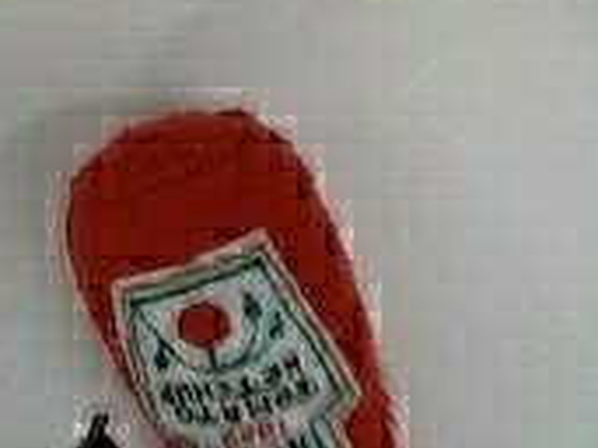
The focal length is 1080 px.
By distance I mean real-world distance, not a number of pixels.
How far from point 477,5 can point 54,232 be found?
0.13 m

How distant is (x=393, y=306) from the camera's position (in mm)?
294

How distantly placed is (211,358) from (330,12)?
0.10 meters

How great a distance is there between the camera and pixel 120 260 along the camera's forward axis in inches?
10.11

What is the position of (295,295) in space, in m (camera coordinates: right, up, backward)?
(-0.001, -0.017, -0.259)

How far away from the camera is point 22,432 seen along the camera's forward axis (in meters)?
0.28

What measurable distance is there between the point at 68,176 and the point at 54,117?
1.6cm

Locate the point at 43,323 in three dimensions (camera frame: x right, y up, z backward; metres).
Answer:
(-0.068, -0.027, -0.282)

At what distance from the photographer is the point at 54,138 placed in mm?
285

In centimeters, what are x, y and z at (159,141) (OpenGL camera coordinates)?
(-3.4, 2.0, -26.1)

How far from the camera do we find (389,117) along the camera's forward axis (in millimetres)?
299

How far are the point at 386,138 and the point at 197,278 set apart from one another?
0.07 meters

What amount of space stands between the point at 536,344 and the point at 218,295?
0.09m

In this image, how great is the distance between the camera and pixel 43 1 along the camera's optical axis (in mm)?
288

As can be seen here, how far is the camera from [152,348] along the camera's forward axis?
0.26m

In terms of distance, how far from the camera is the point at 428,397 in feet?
0.95

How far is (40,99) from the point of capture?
11.24 inches
